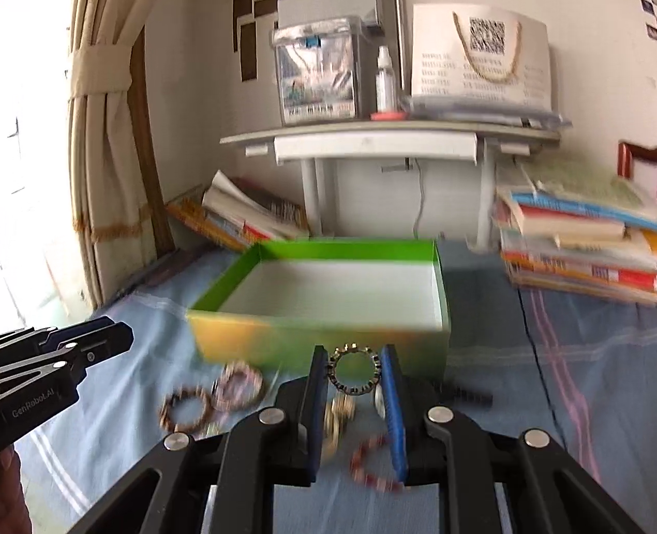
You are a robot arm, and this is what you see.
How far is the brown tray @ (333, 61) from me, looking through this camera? I can't tell, because I don't see any brown tray.
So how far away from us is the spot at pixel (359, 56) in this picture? 42.4 cm.
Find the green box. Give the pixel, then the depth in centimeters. (292, 335), 29.9 cm
